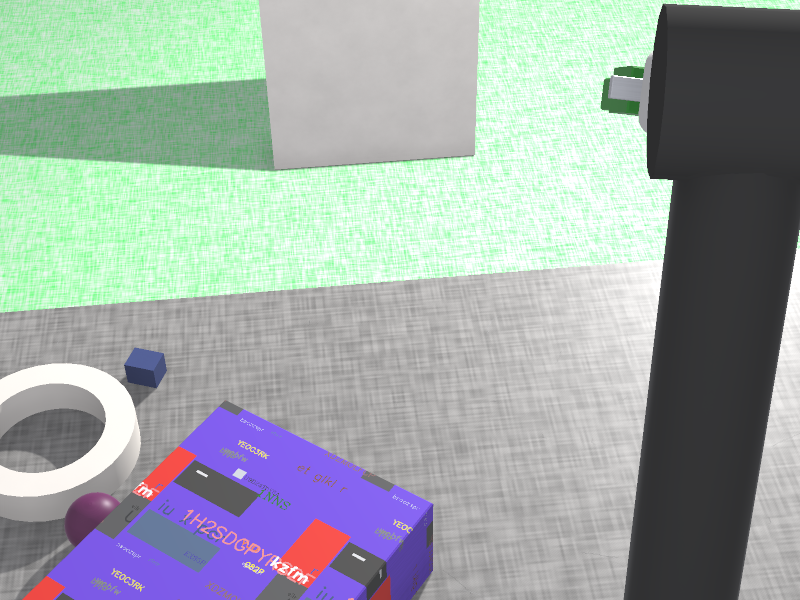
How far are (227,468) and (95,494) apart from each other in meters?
0.087

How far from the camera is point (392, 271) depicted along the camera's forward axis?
2.041 m

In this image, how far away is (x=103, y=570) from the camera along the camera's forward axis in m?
0.705

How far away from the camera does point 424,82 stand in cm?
214.7

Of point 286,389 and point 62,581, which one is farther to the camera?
point 286,389

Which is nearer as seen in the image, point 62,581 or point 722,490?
point 722,490

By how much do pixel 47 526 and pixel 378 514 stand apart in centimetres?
21.8

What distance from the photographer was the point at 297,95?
2138 mm

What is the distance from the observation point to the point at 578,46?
2515 mm

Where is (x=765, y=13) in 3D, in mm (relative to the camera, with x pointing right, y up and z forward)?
(109, 86, 397)

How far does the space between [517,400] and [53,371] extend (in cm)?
30.7

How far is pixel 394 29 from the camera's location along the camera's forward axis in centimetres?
207.5

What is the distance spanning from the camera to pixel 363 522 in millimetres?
727

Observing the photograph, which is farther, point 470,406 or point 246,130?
point 246,130

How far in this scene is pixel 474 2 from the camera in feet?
6.753

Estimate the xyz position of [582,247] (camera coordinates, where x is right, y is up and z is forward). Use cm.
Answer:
(28.6, 8.2, 207.8)

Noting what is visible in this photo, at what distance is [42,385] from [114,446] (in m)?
0.077
